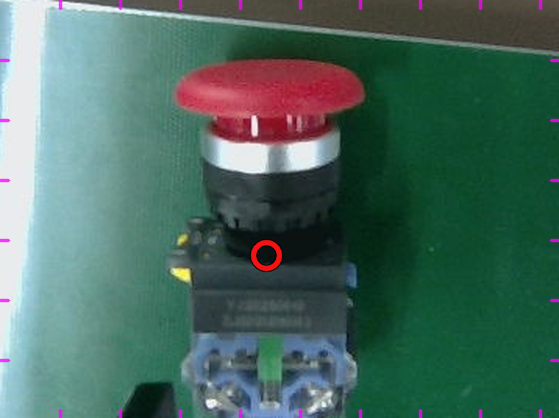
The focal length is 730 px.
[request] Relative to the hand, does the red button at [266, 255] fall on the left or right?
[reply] left
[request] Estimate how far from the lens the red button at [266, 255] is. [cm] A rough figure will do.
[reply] 16 cm
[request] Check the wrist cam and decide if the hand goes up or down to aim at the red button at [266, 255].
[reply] up
